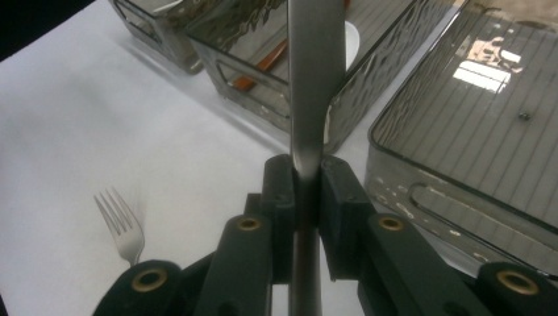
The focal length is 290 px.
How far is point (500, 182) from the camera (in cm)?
21.3
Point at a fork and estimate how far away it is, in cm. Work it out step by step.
Position in the image: (123, 223)
Opposite edges: (110, 231), (136, 220)
Size in the image = √((136 − 110)² + (231 − 220)²) = 28 px
Physical size ≈ 2.4 cm
Distance = focal length × physical size / size in the image = 290 × 2.4 / 28 = 24.9 cm
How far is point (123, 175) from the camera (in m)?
0.28
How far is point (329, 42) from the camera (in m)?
0.09
